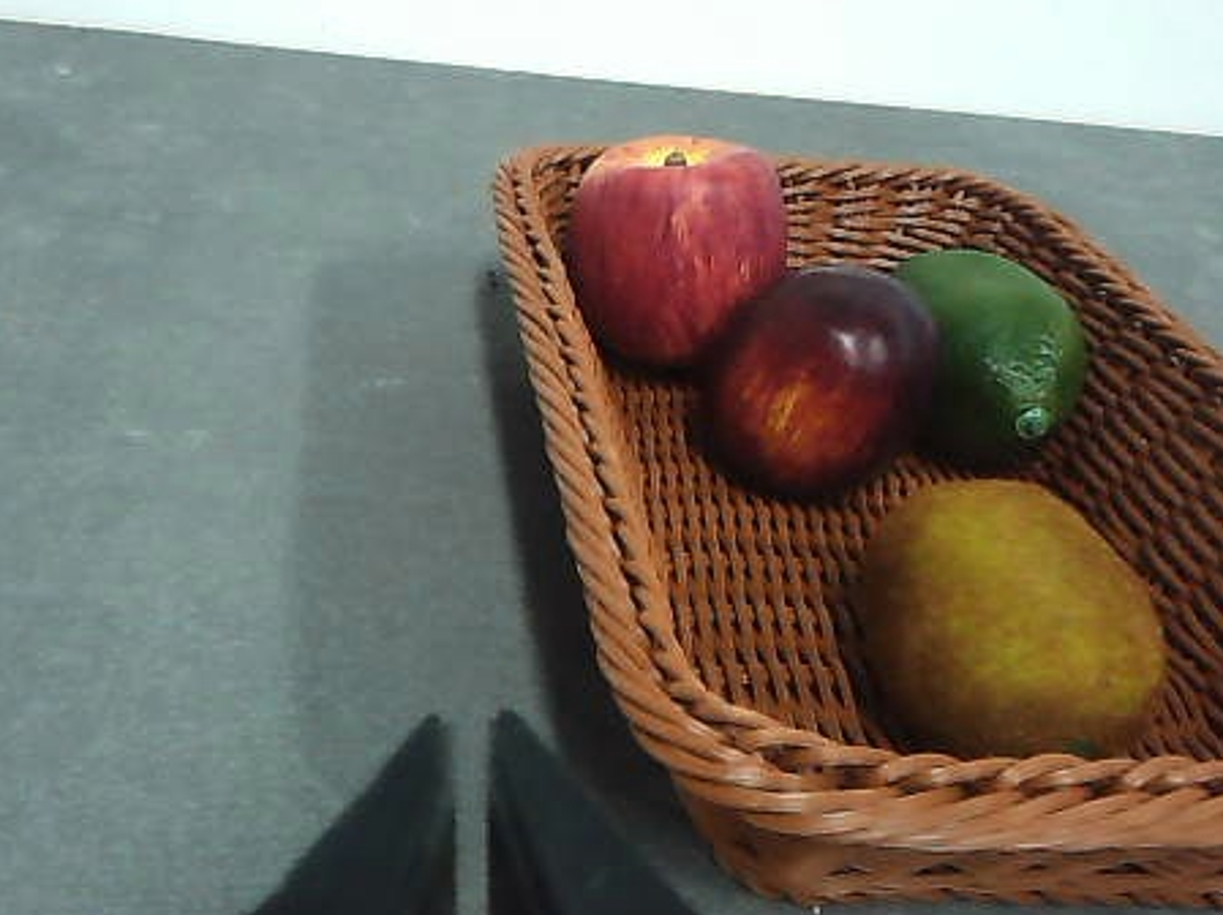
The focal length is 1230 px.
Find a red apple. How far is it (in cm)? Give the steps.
Pixel: (679, 213)
Edges: (675, 137), (675, 366)
Size in the image = 366 - 137 = 229 px
True size: about 7.2 cm
Depth = focal length * true size / size in the image = 1230 * 7.2 / 229 = 38.7 cm
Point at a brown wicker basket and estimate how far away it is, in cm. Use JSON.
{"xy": [715, 581], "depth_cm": 31.9}
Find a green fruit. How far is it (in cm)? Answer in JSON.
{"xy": [1011, 363], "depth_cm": 34.8}
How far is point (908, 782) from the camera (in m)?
0.20
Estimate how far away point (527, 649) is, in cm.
30.3
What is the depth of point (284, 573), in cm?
31.7
